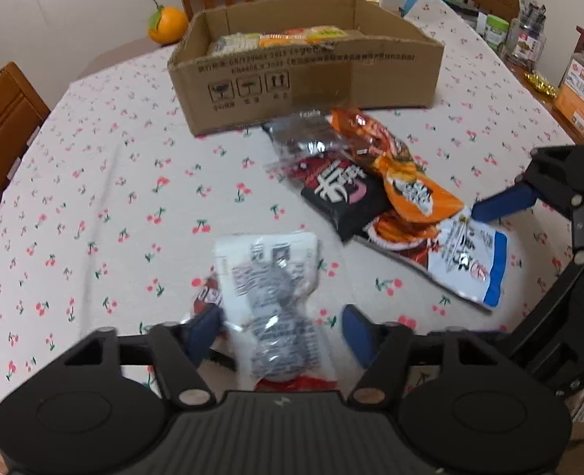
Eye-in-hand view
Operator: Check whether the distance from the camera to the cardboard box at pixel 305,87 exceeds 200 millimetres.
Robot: yes
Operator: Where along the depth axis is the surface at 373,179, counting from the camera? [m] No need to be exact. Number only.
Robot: 0.20
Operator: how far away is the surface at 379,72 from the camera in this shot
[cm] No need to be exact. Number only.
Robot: 23
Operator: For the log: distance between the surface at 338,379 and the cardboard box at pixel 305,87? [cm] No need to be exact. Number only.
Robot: 23
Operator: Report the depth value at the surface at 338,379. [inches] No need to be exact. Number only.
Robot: 6
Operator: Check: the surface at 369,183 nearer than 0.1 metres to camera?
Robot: no
